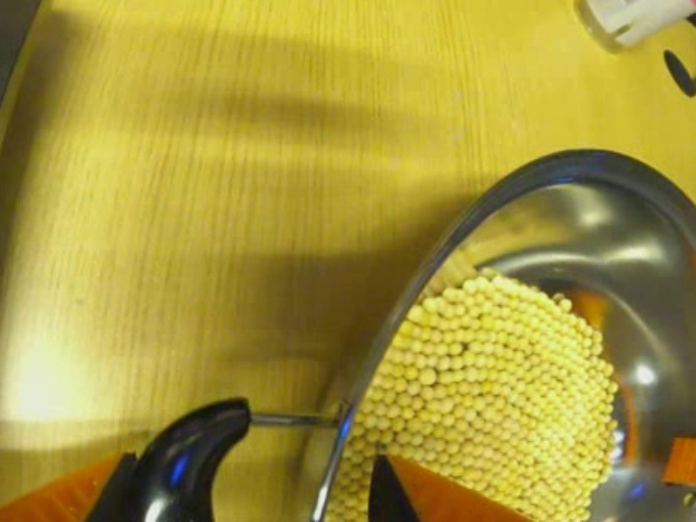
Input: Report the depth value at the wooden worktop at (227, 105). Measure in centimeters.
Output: Close to 19.3 centimeters.
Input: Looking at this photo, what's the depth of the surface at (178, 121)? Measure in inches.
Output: Looks like 7.2 inches.
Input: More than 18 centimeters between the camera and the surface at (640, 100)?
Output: yes
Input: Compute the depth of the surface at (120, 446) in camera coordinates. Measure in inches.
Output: About 6.1 inches from the camera.
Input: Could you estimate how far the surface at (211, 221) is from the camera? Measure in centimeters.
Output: It's about 18.2 centimeters away.
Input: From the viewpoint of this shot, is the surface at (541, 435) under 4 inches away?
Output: no
